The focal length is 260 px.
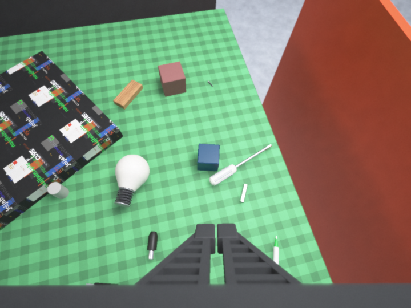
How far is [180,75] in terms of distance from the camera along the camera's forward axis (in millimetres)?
495

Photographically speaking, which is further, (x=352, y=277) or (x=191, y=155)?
(x=352, y=277)

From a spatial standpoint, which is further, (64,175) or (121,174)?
(64,175)

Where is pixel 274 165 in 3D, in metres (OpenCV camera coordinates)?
(0.127, 0.022, 0.473)

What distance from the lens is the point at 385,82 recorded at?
502 mm

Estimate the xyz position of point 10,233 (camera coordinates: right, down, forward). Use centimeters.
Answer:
(-31.0, 12.6, 40.7)

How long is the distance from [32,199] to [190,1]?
62.7cm

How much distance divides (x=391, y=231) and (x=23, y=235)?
0.715 metres

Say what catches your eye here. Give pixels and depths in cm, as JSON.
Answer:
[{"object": "cylinder", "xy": [57, 190], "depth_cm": 40.7}, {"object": "screwdriver", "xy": [232, 169], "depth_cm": 44.9}, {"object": "bulb", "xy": [130, 177], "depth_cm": 40.3}, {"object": "plug", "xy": [152, 244], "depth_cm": 39.4}, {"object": "block", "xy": [208, 157], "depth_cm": 43.4}, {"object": "cube", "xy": [172, 78], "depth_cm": 49.0}]

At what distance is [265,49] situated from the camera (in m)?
1.579

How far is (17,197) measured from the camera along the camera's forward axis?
0.400m

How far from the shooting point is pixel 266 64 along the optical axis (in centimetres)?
152.8

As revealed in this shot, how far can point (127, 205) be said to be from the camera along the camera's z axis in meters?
0.399

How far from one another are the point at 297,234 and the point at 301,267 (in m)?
0.050

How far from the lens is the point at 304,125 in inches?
32.36

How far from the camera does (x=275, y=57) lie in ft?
5.109

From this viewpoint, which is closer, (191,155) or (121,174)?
(121,174)

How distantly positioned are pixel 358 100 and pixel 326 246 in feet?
1.651
